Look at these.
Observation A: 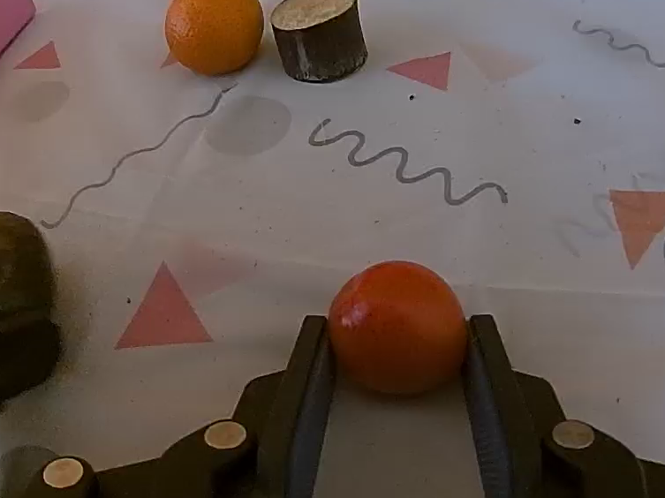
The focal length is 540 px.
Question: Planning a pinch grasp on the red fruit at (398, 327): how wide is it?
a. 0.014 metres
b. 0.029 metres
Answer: b.

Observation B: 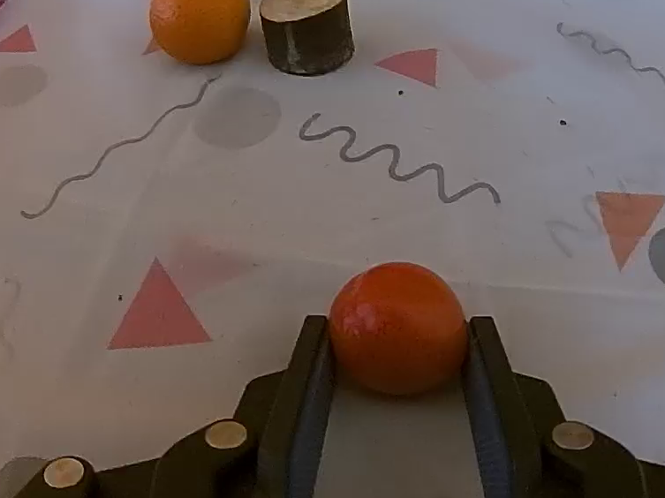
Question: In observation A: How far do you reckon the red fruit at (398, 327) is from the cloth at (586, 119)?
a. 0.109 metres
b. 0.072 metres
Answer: a.

